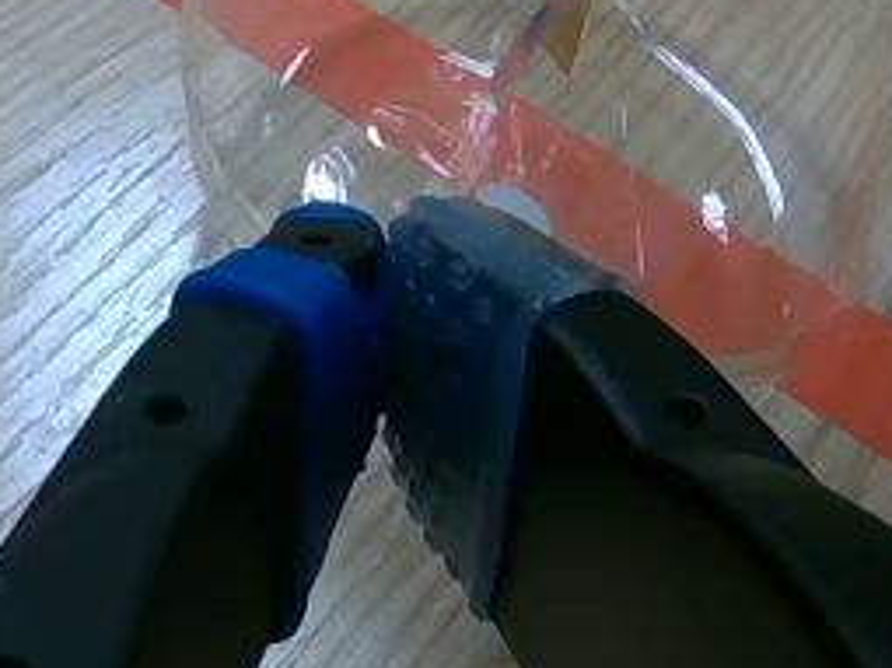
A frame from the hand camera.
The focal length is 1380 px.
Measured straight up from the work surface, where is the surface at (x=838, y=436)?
0 mm
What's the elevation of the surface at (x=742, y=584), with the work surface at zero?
78 mm
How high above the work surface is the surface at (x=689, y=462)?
75 mm
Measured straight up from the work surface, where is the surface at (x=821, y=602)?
82 mm
